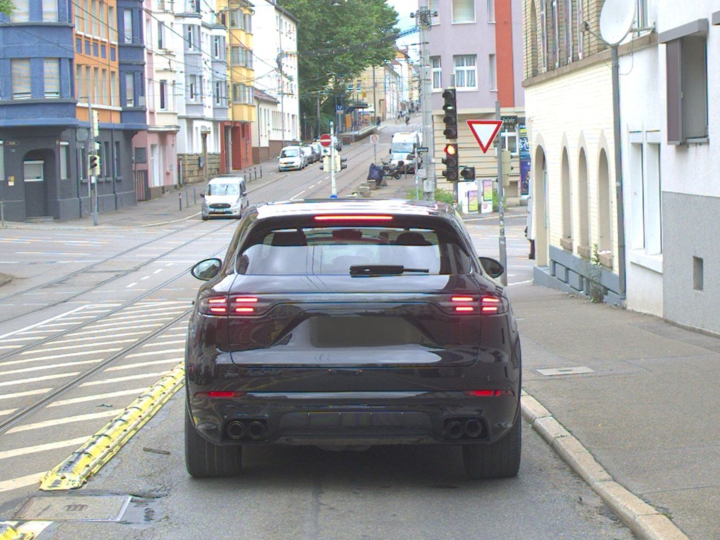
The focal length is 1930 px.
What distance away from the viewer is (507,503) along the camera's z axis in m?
10.9

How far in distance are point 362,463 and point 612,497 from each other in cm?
147

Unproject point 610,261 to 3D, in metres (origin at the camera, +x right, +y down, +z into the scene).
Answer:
(4.16, -0.13, 31.91)

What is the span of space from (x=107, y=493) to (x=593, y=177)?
956 inches

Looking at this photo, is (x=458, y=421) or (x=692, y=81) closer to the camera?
(x=458, y=421)

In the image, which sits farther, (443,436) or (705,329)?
(705,329)

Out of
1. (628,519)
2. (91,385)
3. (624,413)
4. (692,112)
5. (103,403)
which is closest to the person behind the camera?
(628,519)

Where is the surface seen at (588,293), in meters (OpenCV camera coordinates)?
(4.23, 0.44, 35.57)

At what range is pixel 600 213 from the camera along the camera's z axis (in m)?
34.3

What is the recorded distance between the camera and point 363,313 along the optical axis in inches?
410

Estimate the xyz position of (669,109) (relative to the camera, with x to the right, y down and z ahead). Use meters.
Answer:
(4.17, -2.15, 25.87)

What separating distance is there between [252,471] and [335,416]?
1.51 meters

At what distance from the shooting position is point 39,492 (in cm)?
1147

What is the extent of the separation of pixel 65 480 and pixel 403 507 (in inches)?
93.1

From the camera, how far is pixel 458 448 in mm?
10645

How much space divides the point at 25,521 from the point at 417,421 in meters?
2.16

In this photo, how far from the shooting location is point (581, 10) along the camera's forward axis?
36.7m

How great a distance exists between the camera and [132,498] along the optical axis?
36.7 feet

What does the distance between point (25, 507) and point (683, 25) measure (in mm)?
14884

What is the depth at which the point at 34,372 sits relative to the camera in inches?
869

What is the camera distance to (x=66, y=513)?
34.7 feet

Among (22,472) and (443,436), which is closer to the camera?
(443,436)

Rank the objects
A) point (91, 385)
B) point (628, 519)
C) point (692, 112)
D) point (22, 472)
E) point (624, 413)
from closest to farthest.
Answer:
point (628, 519) → point (22, 472) → point (624, 413) → point (91, 385) → point (692, 112)
